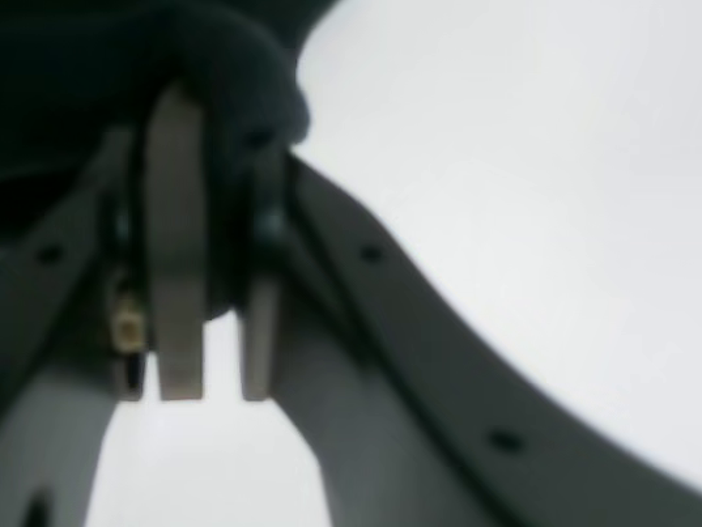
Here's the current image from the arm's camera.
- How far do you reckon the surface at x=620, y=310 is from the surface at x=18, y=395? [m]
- That's roughly 0.250 meters.
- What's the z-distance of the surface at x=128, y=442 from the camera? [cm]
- 26.1 centimeters from the camera.
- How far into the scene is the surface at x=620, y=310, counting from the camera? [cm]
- I'd estimate 27.9 centimeters.
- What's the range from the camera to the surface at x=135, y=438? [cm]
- Around 26.1 centimeters.
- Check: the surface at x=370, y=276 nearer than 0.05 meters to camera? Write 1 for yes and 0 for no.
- 0
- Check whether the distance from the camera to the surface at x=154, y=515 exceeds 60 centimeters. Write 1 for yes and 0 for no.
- 0
